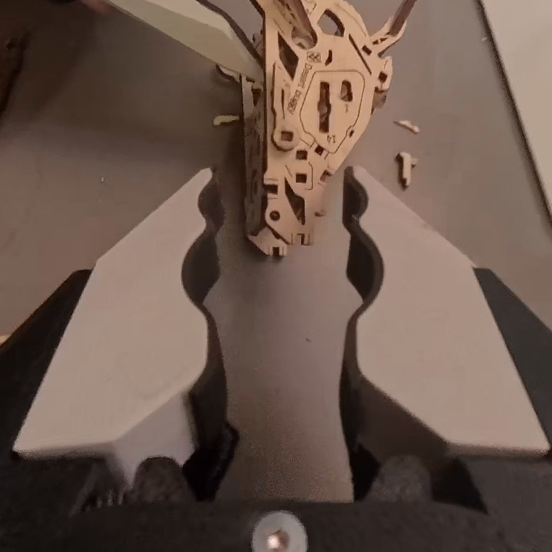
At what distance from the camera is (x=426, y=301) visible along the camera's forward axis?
0.086 metres

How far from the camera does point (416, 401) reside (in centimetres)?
7.1

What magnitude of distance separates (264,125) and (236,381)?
0.300 feet

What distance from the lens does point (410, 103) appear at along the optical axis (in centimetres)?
22.0

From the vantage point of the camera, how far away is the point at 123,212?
18.5 centimetres

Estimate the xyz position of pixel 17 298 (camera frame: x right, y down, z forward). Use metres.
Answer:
(-0.091, 0.007, 0.171)

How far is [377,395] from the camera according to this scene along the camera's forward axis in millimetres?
72

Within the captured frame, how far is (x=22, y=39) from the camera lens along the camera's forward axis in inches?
7.66

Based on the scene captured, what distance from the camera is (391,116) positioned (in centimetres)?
21.6

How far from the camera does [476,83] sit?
0.755ft

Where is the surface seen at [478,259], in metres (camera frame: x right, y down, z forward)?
(0.088, -0.008, 0.204)

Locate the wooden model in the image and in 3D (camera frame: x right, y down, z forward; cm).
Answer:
[310,105], at (1.2, -5.9, 15.4)

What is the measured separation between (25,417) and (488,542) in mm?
60
